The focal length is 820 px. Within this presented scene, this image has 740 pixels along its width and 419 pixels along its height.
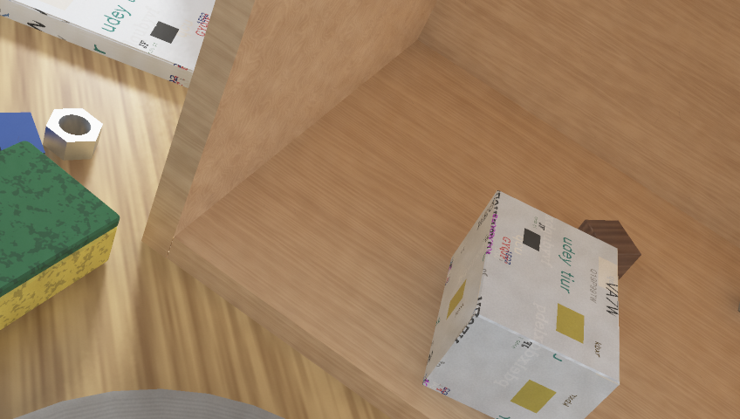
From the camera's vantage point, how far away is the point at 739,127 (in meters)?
0.570

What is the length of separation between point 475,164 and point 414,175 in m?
0.056

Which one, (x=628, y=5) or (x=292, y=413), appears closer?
(x=292, y=413)

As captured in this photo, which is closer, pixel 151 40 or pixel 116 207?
pixel 116 207

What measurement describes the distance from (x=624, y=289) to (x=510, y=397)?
0.164m

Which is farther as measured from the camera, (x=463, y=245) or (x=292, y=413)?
(x=463, y=245)

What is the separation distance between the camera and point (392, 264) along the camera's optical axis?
45.2 centimetres

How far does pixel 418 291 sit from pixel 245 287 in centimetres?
9.8

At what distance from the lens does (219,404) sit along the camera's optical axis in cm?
34.5

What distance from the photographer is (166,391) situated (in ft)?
1.112

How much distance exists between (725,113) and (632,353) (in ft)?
0.653

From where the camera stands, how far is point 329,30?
16.78 inches

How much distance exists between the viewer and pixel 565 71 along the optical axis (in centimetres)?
60.5

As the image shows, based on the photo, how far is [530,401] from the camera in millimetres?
388

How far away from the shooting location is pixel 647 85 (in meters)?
0.584

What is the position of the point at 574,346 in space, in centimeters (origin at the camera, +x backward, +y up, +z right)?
(-37.3, -6.2, 9.3)

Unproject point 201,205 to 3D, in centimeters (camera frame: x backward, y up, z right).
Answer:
(-41.2, 0.2, -8.5)
